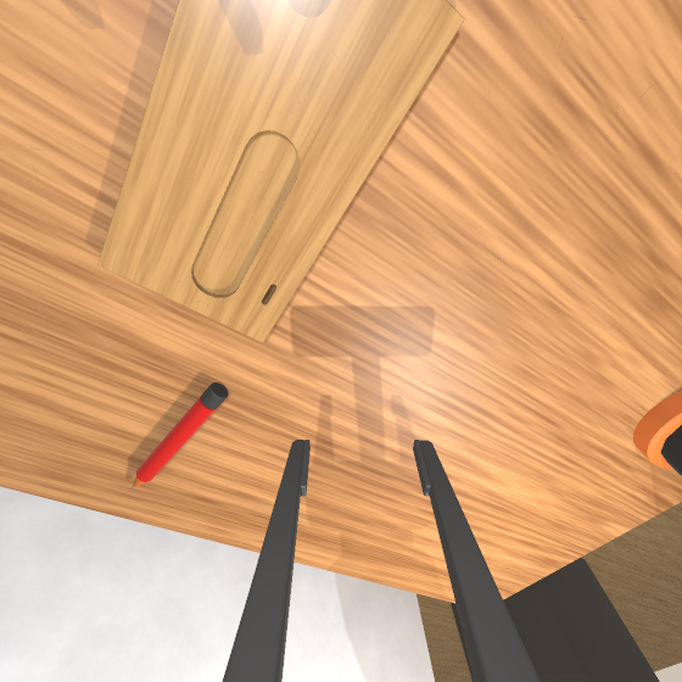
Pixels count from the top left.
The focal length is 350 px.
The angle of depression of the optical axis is 58°.
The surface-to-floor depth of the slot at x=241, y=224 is 4 millimetres.
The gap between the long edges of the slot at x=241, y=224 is 29 millimetres.
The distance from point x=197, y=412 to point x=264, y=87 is 212 millimetres.
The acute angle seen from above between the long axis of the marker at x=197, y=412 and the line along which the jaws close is 49°.
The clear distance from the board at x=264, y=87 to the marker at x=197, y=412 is 55 millimetres.
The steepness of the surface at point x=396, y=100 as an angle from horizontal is 0°.
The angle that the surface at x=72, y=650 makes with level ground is 90°.
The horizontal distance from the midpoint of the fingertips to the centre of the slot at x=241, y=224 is 82 millimetres.
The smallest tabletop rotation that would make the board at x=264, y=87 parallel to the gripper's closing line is 58°.
